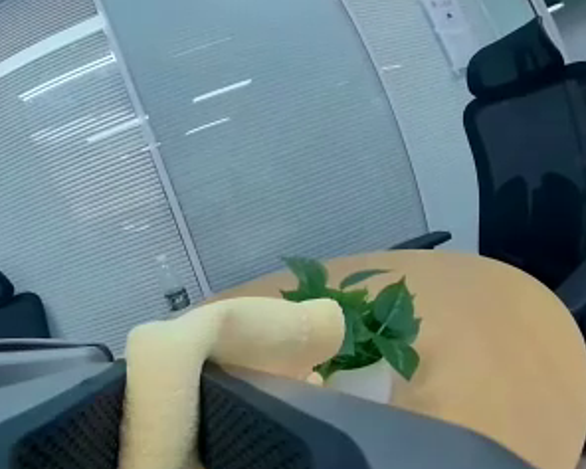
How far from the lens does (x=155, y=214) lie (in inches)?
44.14

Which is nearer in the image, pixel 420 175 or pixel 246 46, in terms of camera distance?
pixel 246 46

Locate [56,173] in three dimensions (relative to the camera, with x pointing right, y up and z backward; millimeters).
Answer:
(-948, 254, -950)

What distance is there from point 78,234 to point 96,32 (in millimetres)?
931

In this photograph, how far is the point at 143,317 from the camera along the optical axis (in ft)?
3.744

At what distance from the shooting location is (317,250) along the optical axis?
1388mm

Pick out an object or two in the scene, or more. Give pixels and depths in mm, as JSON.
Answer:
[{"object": "pot", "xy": [367, 380], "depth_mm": 393}]

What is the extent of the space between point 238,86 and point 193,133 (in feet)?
0.963

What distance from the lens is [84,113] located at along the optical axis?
3.187ft

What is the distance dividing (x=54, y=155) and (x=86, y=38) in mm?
567

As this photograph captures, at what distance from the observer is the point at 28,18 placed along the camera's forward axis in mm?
812

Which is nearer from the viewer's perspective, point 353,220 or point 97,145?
point 97,145

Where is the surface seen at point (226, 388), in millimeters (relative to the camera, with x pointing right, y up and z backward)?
(-18, -50, -91)

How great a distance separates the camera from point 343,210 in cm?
141.7

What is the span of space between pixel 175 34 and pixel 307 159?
805mm

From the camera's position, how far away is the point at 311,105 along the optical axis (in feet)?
4.359

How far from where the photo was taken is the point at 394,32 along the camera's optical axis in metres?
1.477
